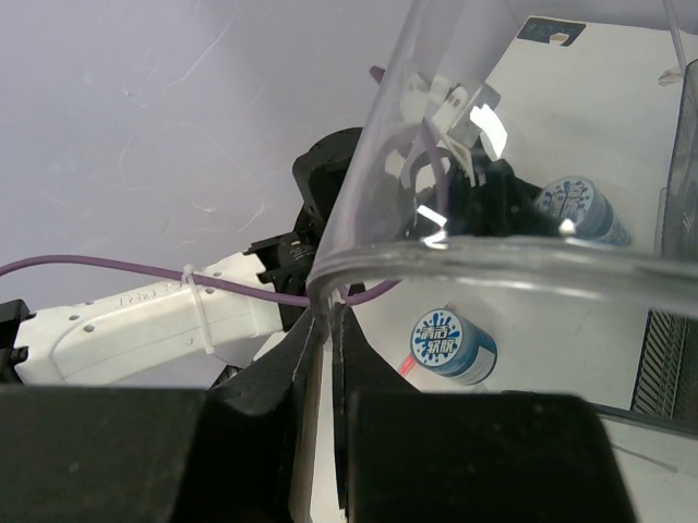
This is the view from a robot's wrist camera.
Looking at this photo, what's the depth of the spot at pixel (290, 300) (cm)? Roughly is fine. 34cm
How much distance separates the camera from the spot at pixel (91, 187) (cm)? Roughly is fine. 53cm
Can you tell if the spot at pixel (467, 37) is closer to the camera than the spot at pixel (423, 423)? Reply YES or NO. NO
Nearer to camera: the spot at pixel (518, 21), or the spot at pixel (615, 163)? The spot at pixel (615, 163)
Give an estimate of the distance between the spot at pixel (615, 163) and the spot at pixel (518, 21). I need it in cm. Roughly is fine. 35cm
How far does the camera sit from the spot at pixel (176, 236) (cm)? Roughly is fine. 61cm
